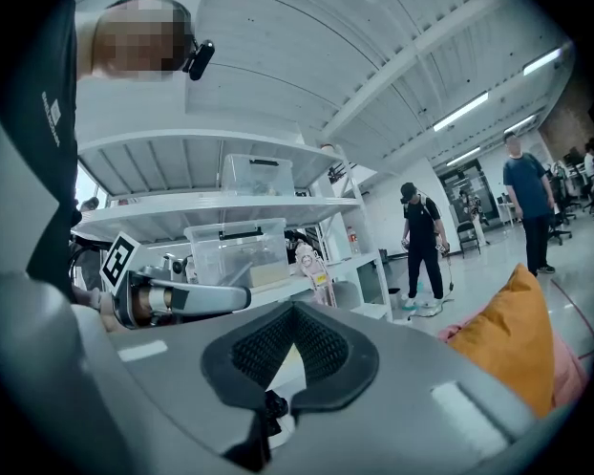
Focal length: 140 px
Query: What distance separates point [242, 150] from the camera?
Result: ~0.80 m.
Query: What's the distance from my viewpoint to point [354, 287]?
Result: ~1.15 m.
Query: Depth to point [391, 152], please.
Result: ~2.72 m.
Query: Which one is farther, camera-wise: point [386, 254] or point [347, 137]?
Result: Point [386, 254].
